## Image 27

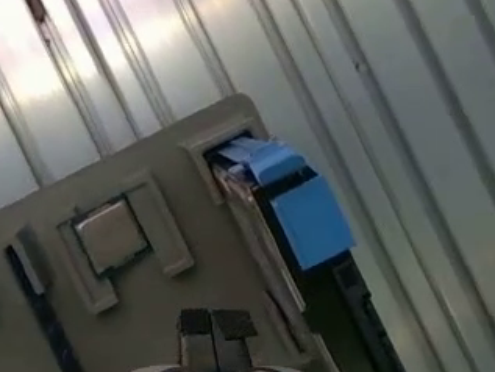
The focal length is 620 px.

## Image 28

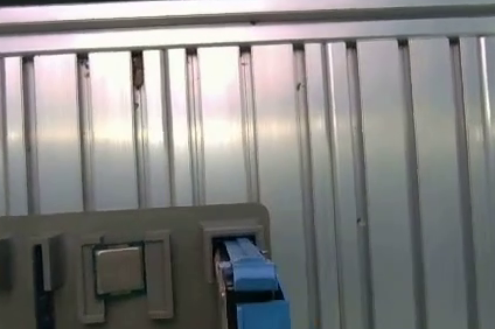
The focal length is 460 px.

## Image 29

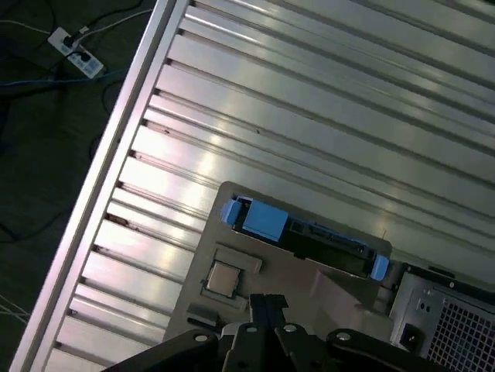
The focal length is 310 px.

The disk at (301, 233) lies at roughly 21.1 cm from the camera.
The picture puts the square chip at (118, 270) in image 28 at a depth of 31.7 cm.
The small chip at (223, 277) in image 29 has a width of 3.2 cm.
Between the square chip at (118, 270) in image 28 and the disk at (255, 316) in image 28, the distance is 16.3 cm.
